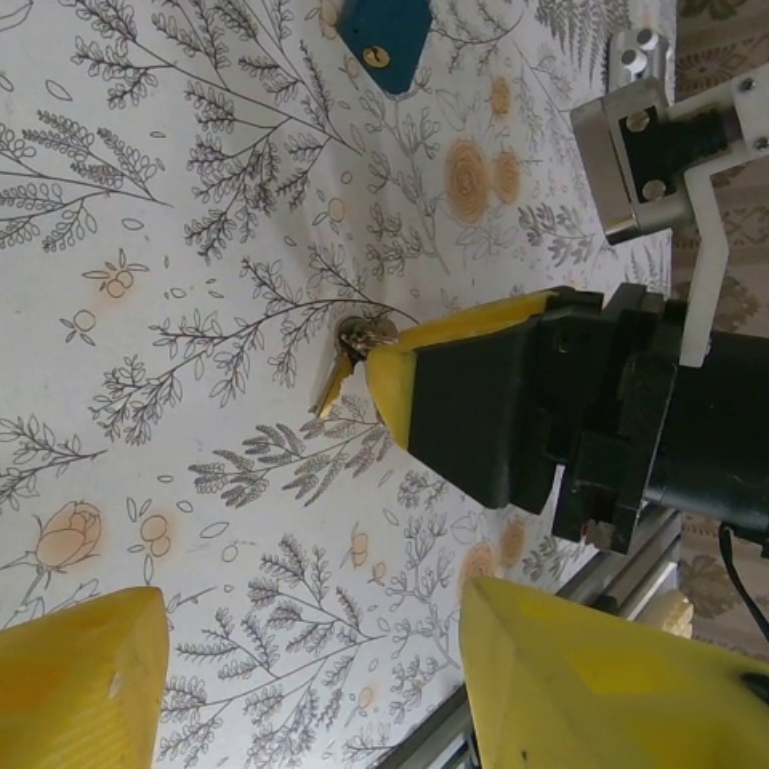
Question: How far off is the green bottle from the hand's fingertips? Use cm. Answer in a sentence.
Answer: I'd need a view that shows the green bottle, and this one doesn't.

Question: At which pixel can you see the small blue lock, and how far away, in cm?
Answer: 383,29, 23 cm

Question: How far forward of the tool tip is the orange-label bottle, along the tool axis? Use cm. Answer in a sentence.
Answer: I can't see the orange-label bottle here.

